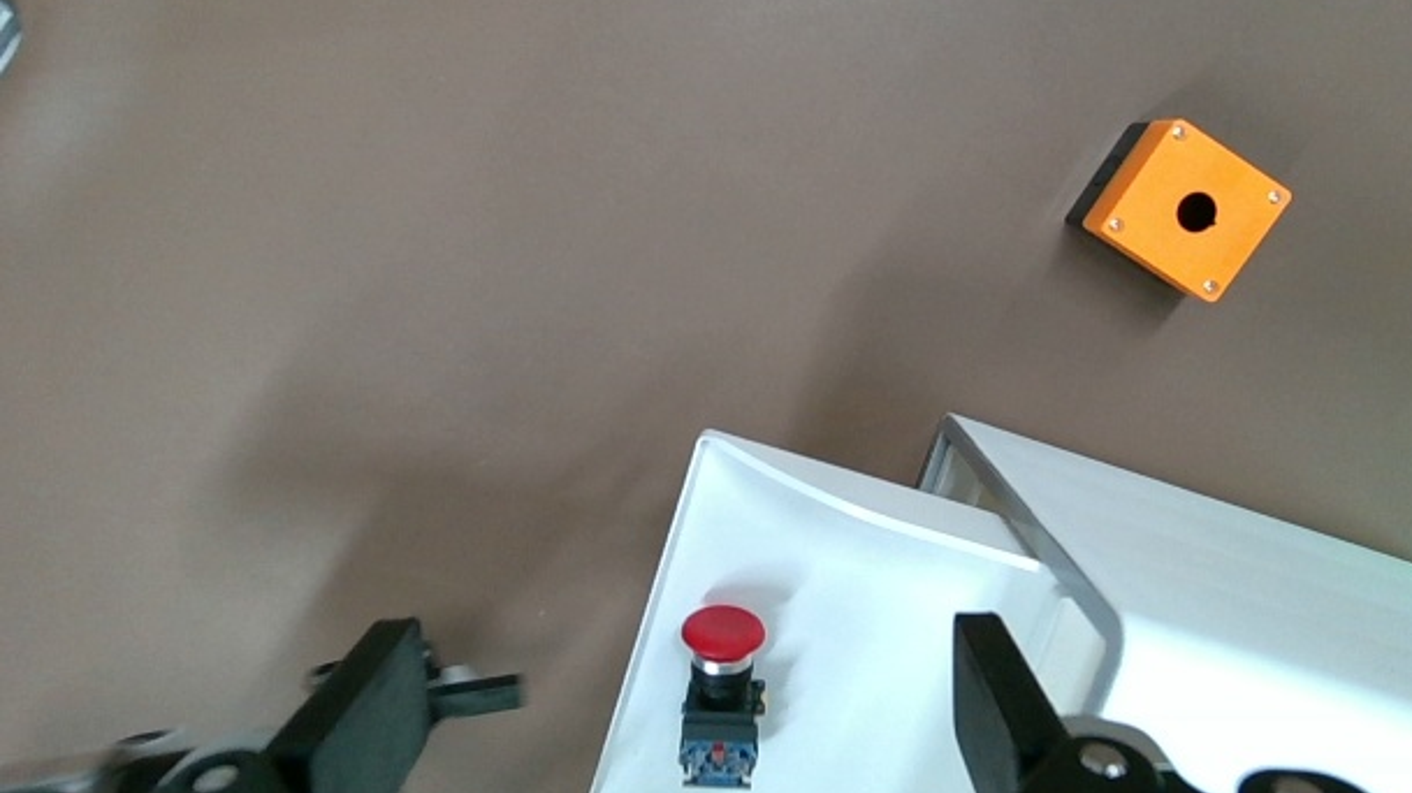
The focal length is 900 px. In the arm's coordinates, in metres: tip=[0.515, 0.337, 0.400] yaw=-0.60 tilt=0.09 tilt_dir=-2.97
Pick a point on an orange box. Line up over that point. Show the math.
Orange box: at (1172, 198)
Spot straight below the gripper: (762, 288)
Error right in the picture ≈ 0.223 m
Error up in the picture ≈ 0.057 m
Picture right, in the arm's axes = (cos(yaw), sin(yaw)) = (cos(-0.60), sin(-0.60)) = (0.825, -0.565)
Picture up, in the arm's axes = (-sin(yaw), cos(yaw)) = (0.565, 0.825)
Move = error right × picture right + error up × picture up = 0.223 × (0.825, -0.565) + 0.057 × (0.565, 0.825) = (0.216, -0.079) m
New position = tip + move = (0.515, 0.337) + (0.216, -0.079) = (0.731, 0.258) m
Distance to move = √(0.216² + (-0.079)²) = 0.230 m
Lined up before moving (within 0.02 m)? 0.230 ≥ 0.02, so no
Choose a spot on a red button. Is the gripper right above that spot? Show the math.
Red button: at (724, 636)
Spot straight below the gripper: (762, 288)
Error right in the picture ≈ -0.012 m
Error up in the picture ≈ -0.133 m
Picture right, in the arm's axes = (cos(yaw), sin(yaw)) = (cos(-0.60), sin(-0.60)) = (0.825, -0.565)
Picture up, in the arm's axes = (-sin(yaw), cos(yaw)) = (0.565, 0.825)
Move = error right × picture right + error up × picture up = -0.012 × (0.825, -0.565) + (-0.133) × (0.565, 0.825) = (-0.085, -0.103) m
New position = tip + move = (0.515, 0.337) + (-0.085, -0.103) = (0.430, 0.234) m
Distance to move = √((-0.085)² + (-0.103)²) = 0.134 m
Lined up (within 0.02 m)? 0.134 ≥ 0.02, so no
